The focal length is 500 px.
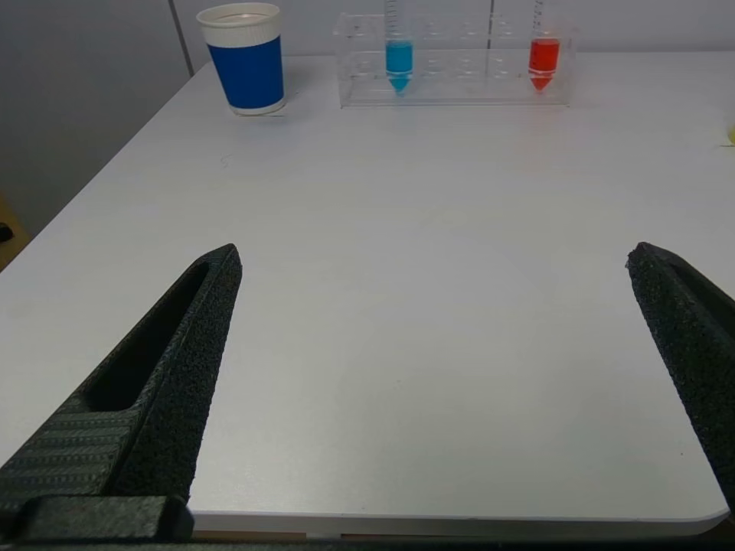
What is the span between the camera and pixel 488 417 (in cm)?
23.5

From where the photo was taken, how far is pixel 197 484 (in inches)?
8.80

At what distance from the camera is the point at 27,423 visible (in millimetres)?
258

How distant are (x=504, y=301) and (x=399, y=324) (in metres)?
0.066

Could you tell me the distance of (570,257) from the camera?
32.0cm

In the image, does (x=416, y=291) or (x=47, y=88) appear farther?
(x=47, y=88)

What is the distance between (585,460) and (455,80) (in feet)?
1.404

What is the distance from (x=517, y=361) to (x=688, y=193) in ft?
0.758

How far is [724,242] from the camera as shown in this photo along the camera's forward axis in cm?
32.1

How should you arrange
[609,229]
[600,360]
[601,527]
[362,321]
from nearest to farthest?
[601,527] < [600,360] < [362,321] < [609,229]

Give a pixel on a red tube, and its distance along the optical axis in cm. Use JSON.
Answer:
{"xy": [544, 58], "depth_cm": 47.4}

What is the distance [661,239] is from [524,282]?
112mm

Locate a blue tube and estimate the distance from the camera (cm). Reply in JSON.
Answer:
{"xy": [398, 58], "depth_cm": 49.5}

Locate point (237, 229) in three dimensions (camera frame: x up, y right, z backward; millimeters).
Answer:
(34, -95, -370)

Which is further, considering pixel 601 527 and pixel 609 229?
pixel 609 229

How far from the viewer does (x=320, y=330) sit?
0.944ft

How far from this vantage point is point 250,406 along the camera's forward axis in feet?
0.829

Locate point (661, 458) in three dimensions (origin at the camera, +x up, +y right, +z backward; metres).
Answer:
(-0.082, 0.132, -0.212)

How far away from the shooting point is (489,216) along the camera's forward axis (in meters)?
0.359
